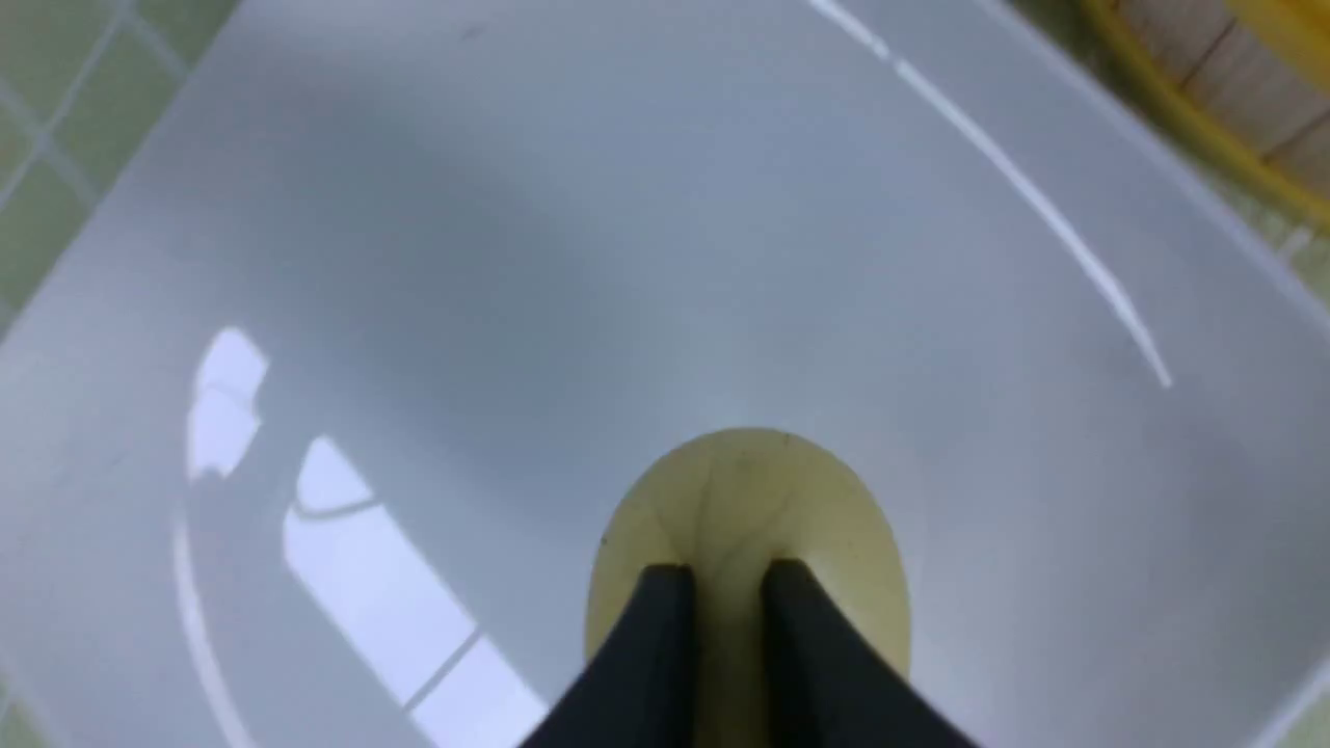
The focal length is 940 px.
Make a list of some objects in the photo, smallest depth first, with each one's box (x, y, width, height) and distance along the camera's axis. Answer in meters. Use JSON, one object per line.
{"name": "yellow basket", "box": [1083, 0, 247, 230], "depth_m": 0.154}
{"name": "white plate", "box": [0, 0, 1330, 748], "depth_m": 0.236}

